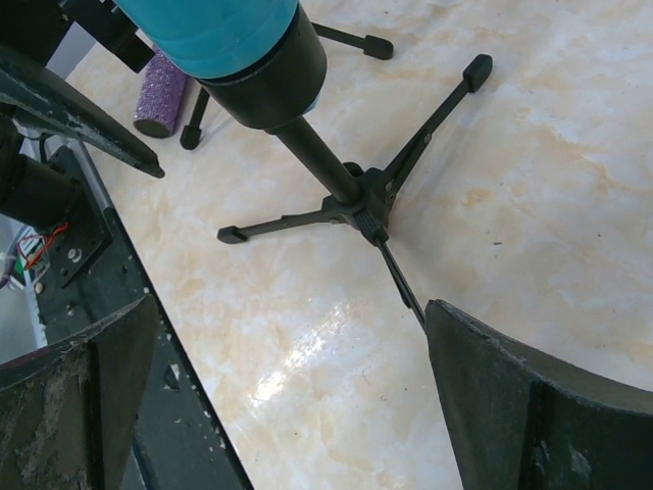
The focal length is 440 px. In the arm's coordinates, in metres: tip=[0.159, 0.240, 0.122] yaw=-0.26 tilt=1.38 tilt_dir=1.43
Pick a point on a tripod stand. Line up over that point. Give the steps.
Tripod stand: at (377, 46)
Going straight down, the gripper lands at: (399, 372)
Gap right in the image: about 0.014 m, ignoring height (the point only appears left of the landing spot because of the viewpoint)
Gap up in the image: about 0.225 m
Image right, in the arm's axes = (cos(yaw), sin(yaw)) = (cos(-0.26), sin(-0.26)) = (0.966, -0.257)
Image up, in the arm's axes = (-sin(yaw), cos(yaw)) = (0.257, 0.966)
Move = gap right * image right + gap up * image up = 0.014 * (0.966, -0.257) + 0.225 * (0.257, 0.966) = (0.071, 0.214) m
Goal = tip + move = (0.159, 0.240) + (0.071, 0.214) = (0.230, 0.454) m
Length of the move = sqrt(0.071^2 + 0.214^2) = 0.225 m
Lined up to begin with (within 0.02 m)? 0.225 >= 0.02, so no
